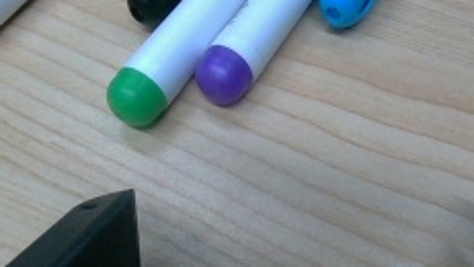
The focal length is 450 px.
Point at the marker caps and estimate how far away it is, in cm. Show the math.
Pixel: (183, 44)
Opposite edges: (172, 12), (210, 44)
Size in the image = √((210 - 172)² + (44 - 12)²) = 50 px
Real size ≈ 1.4 cm
Depth = focal length × real size / size in the image = 450 × 1.4 / 50 = 12.6 cm
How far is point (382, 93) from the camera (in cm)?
12.9
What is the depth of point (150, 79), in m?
0.114
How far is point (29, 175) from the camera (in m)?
0.117
